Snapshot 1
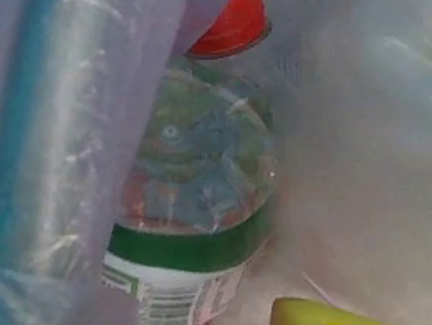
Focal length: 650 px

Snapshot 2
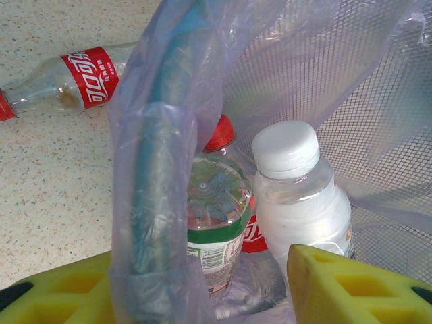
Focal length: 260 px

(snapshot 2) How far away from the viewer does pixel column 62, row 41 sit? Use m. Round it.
It's about 0.34 metres away.

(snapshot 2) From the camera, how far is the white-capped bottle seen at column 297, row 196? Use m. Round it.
0.16 metres, roughly.

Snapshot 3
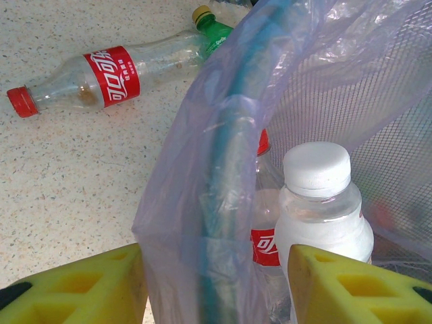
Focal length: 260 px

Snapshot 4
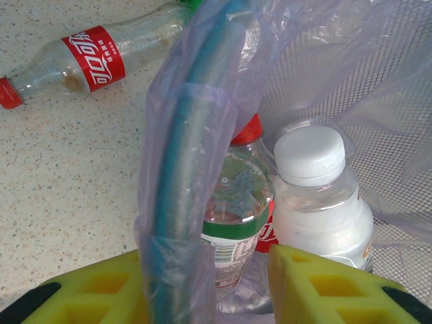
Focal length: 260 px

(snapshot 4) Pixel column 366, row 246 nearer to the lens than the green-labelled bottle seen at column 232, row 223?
nope

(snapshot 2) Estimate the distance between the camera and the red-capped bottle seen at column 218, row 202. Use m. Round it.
0.15 metres, roughly.

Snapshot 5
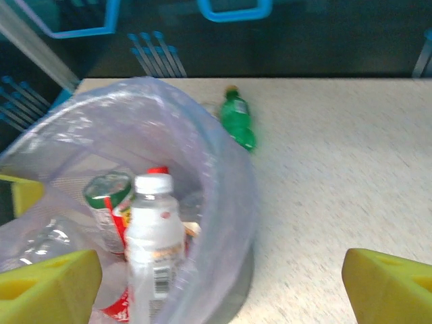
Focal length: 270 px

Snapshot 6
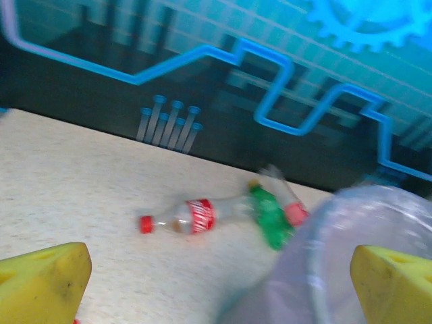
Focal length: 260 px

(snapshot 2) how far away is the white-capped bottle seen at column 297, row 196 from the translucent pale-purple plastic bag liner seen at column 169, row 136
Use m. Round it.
That's roughly 0.12 metres.

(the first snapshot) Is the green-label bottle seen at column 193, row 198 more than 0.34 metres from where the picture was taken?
nope

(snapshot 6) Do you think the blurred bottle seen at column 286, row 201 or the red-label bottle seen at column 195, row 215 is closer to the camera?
The nearer one is the red-label bottle.

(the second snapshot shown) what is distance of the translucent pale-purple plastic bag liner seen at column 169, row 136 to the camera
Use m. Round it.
I'd estimate 0.06 metres.

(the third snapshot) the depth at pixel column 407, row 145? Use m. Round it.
Around 0.22 metres.

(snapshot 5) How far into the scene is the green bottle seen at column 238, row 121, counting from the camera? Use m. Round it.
That's 0.49 metres.

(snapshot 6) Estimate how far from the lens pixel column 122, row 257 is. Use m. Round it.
0.42 metres or so.

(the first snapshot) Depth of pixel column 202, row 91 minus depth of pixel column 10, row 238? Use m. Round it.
By about 0.11 metres.

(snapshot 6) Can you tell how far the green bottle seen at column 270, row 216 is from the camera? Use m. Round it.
0.54 metres.

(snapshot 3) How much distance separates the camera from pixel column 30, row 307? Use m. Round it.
0.06 metres or so.

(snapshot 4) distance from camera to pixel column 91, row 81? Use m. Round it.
Roughly 0.29 metres.

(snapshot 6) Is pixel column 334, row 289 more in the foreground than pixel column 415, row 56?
yep

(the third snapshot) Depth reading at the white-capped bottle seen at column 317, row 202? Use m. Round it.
The depth is 0.16 metres.

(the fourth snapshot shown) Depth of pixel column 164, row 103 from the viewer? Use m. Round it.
That's 0.06 metres.

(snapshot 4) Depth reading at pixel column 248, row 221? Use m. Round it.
0.15 metres from the camera.

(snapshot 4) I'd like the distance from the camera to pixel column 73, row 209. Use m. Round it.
0.29 metres or so.

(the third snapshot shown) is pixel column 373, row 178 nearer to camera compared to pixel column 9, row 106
yep

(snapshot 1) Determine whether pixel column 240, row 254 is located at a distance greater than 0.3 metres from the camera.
nope

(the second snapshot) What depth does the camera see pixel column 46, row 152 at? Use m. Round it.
Depth: 0.30 metres.

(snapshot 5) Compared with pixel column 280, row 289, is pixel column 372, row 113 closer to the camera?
nope

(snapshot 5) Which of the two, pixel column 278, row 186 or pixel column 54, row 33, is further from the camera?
Probably pixel column 54, row 33.

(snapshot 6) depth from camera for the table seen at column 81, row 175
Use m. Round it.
It's about 0.49 metres away.

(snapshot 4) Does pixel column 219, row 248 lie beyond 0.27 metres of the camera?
nope

